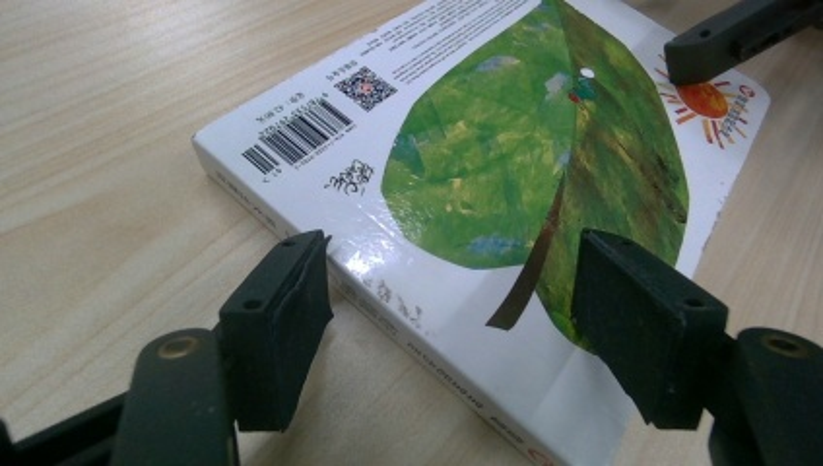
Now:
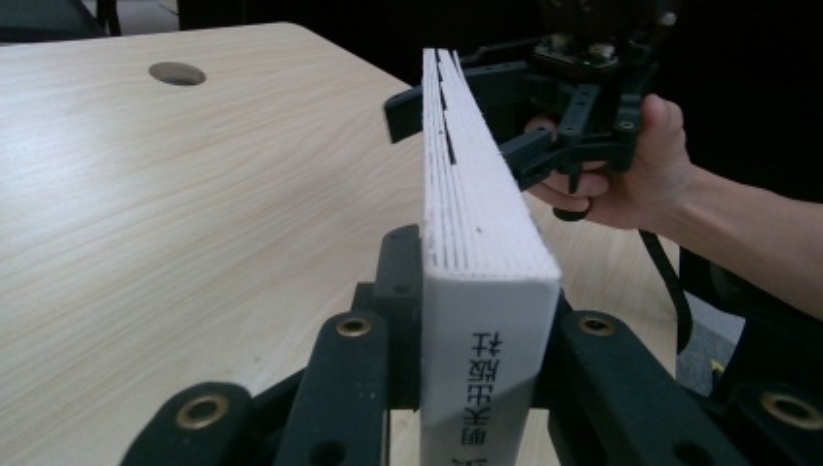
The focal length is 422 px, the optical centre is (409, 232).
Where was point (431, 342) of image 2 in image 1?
moved
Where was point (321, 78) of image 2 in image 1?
out of view
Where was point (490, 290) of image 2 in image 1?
moved
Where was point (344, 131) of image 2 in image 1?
out of view
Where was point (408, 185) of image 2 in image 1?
out of view
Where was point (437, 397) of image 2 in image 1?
moved
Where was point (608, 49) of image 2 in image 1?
out of view
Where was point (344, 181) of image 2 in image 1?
out of view
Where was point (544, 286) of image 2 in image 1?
moved
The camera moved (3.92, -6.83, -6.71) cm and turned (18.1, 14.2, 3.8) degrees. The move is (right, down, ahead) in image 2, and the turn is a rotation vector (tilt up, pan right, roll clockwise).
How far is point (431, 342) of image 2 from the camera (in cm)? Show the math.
In image 1: it moved, so can't triangulate
Estimated depth ≈ 6.4 cm
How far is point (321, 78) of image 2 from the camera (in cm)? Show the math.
In image 1: out of view, so can't triangulate
Estimated depth ≈ 50.6 cm
